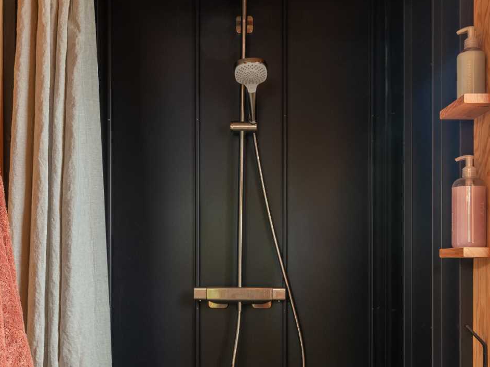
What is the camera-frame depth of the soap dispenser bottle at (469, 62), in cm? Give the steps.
Edges: (471, 25), (471, 94)
Actual size across the line of sight ~ 14.3 cm
Apparent size = 94 - 25 = 69 px
Focal length ~ 680 px
Distance = focal length * actual size / apparent size = 680 * 14.3 / 69 = 140.9 cm
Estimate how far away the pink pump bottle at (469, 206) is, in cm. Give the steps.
Edges: (469, 154), (469, 247)
Actual size across the line of sight ~ 19.6 cm
Apparent size = 247 - 154 = 93 px
Distance = focal length * actual size / apparent size = 680 * 19.6 / 93 = 143.3 cm
